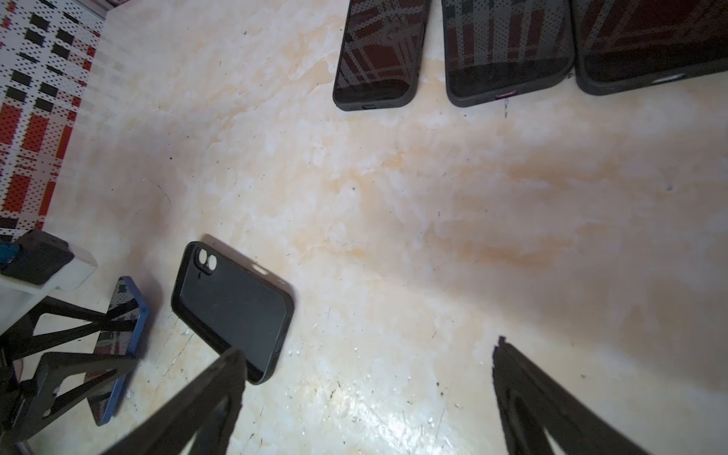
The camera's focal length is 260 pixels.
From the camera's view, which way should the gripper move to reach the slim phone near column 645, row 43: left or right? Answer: right
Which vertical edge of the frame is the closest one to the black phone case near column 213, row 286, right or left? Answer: left
